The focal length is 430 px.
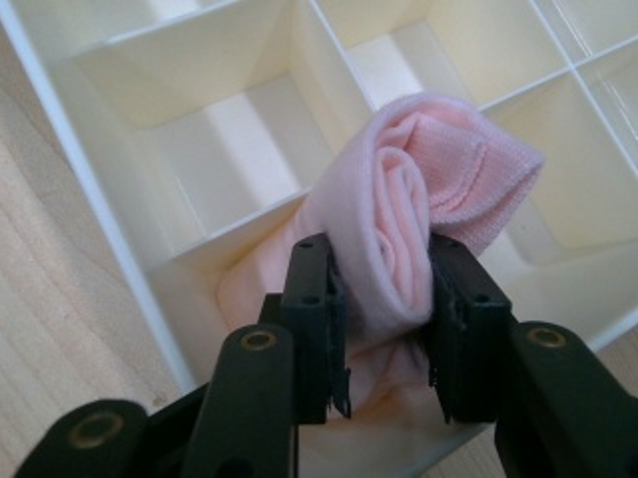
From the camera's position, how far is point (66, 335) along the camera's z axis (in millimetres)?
144

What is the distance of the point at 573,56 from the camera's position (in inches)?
7.03

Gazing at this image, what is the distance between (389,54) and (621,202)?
100 mm

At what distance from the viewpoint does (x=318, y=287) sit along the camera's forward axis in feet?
0.253

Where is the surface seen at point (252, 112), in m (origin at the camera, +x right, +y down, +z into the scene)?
(-0.024, -0.047, 0.161)

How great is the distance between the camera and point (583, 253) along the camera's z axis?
156 millimetres

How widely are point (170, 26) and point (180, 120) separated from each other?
4.5 centimetres

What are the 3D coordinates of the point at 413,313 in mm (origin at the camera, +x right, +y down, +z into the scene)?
(18, 15, 84)

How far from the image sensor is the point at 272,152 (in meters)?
0.159

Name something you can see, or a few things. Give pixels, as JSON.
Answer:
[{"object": "rolled pink sock", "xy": [415, 212]}]

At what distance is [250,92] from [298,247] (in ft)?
0.301

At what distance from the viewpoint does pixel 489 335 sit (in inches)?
2.77

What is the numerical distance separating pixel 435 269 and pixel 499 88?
107 mm

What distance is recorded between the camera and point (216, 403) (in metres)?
0.056

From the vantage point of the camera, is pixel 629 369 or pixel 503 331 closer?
pixel 503 331

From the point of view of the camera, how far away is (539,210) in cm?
16.6

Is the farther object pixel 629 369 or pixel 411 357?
pixel 629 369
